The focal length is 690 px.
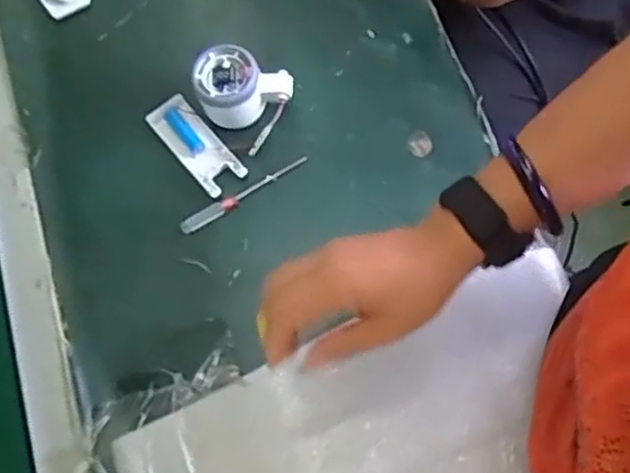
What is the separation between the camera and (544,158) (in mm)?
385

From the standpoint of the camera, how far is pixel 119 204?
2.043 feet

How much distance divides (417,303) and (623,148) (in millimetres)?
145

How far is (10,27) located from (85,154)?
0.164 m

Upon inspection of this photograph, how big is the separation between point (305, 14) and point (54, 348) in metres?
0.378

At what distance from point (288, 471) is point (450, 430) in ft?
0.416

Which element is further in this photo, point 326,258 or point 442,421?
point 442,421

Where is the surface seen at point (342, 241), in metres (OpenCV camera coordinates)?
(0.017, 0.003, 0.431)

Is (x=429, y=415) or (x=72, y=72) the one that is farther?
(x=72, y=72)

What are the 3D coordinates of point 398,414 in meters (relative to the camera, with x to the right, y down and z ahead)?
(0.064, 0.137, 0.531)

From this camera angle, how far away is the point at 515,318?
55.6 centimetres

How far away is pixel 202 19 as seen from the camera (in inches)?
26.72

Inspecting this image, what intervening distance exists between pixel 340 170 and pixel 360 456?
247 millimetres

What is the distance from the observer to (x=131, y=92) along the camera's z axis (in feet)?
2.163

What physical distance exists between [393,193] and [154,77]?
251mm

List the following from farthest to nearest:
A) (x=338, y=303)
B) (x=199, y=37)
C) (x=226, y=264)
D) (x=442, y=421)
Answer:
(x=199, y=37) > (x=226, y=264) > (x=442, y=421) > (x=338, y=303)

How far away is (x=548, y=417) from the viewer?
435mm

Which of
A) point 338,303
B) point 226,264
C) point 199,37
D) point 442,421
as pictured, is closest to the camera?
point 338,303

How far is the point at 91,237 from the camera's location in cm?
61.6

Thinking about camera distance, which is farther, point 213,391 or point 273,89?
point 273,89

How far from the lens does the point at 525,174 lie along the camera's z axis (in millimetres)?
402

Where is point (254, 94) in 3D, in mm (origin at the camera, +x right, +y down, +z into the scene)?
(-54, -126, 619)

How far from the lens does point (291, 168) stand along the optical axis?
623 mm
